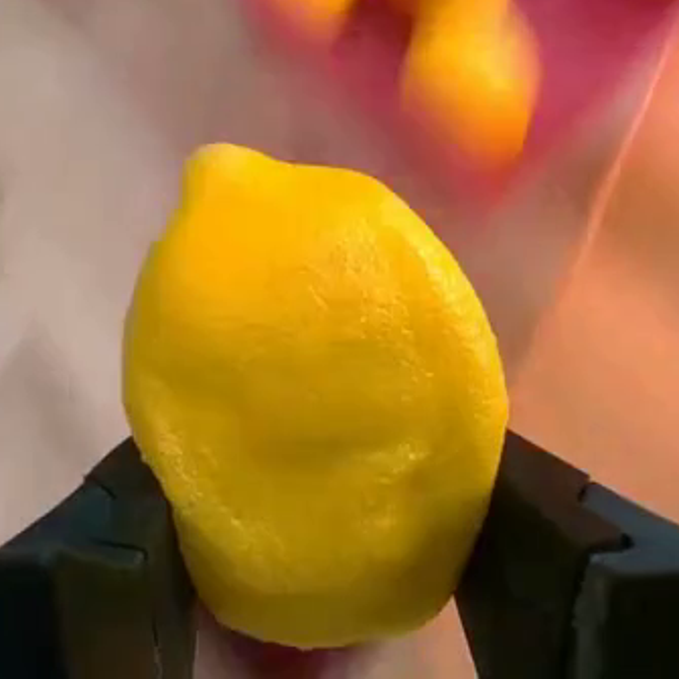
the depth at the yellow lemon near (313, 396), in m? Depth: 0.077 meters.
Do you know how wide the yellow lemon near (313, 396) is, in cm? It's about 4.7 centimeters across.
